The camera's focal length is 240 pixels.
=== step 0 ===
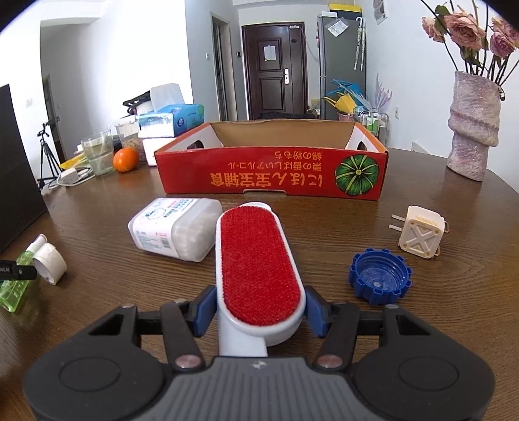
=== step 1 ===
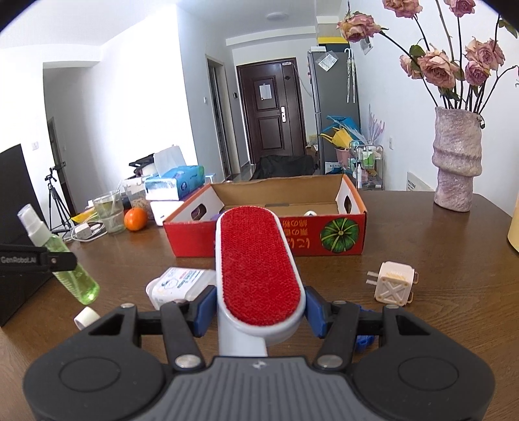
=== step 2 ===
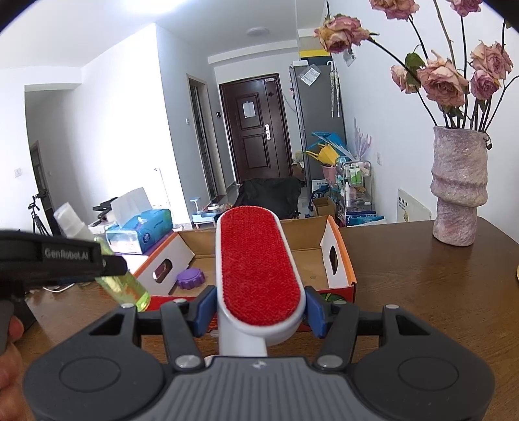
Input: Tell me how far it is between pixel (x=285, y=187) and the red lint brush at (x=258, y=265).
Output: 157.7 centimetres.
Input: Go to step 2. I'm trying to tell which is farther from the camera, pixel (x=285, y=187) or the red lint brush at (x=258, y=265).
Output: Pixel (x=285, y=187).
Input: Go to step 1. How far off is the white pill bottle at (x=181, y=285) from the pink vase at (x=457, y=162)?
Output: 57.8 centimetres.
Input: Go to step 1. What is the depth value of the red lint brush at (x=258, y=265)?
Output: 14.1 centimetres.
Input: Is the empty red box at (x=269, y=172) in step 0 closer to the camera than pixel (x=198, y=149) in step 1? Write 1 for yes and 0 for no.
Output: 1
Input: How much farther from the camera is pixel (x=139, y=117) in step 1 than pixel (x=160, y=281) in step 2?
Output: 216.5 centimetres.
